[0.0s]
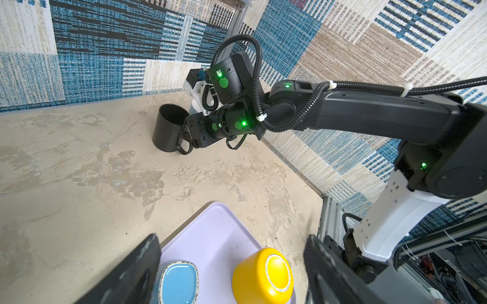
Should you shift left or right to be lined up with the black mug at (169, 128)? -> With respect to the fingers, the black mug at (169, 128) is located on the left.
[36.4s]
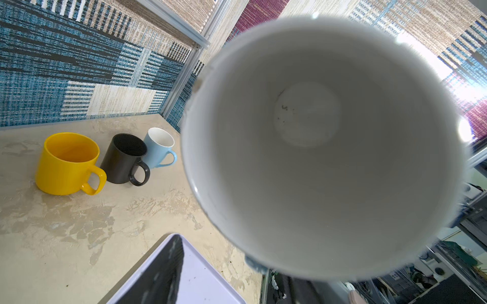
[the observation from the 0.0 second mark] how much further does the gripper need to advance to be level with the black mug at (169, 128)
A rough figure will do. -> Along where the gripper points, the separation between its tips and the black mug at (169, 128) is 0.33 m.
